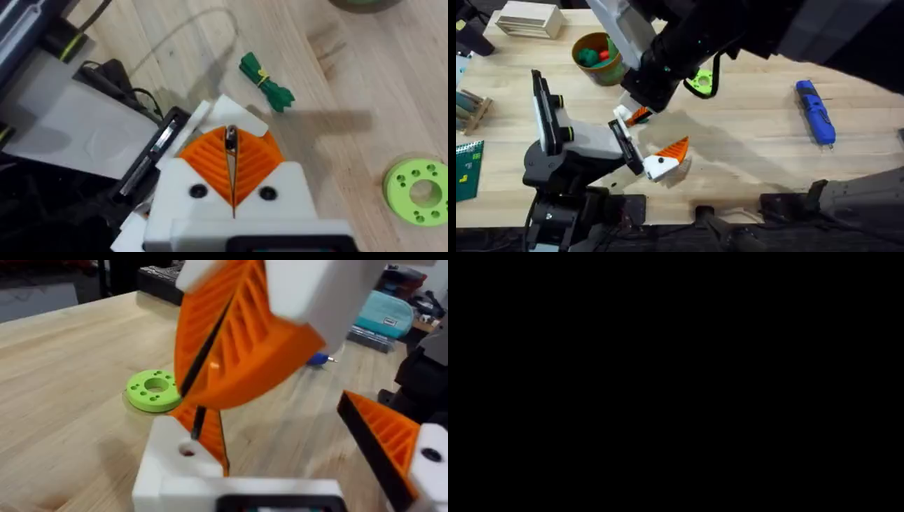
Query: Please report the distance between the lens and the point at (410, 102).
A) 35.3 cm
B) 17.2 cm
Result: A
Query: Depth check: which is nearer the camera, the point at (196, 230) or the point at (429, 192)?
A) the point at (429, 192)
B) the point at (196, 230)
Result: B
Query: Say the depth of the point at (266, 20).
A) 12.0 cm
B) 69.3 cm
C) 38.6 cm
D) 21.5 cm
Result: C
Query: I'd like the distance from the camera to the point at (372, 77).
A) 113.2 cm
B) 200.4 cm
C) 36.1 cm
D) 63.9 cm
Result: C
